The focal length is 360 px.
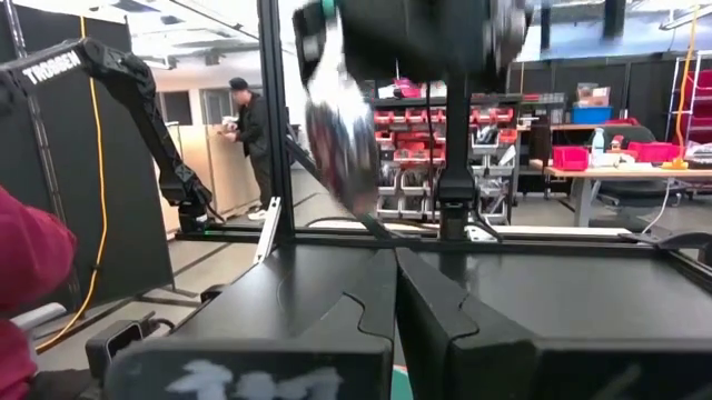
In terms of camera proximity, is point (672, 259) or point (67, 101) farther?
point (67, 101)

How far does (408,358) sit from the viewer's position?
0.286ft

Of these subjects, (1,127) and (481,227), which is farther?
(1,127)

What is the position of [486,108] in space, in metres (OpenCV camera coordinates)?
(0.766, -0.554, 2.124)

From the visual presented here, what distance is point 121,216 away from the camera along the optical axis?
2.071 m

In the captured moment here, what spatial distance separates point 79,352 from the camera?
1.705m

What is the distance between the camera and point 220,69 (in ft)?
14.611

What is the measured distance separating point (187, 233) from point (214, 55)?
13.944ft

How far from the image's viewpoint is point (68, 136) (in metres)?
1.822

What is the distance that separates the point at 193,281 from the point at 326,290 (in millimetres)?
2219

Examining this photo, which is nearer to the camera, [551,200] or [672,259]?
[672,259]

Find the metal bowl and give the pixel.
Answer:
(338, 127)

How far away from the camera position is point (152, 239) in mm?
2229

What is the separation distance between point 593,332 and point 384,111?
2.026m

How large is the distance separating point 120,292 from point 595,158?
2940 mm

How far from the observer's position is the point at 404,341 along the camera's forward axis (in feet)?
0.295

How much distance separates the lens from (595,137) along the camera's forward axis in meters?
2.186

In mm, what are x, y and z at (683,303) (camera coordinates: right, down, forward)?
(441, 138, 482)
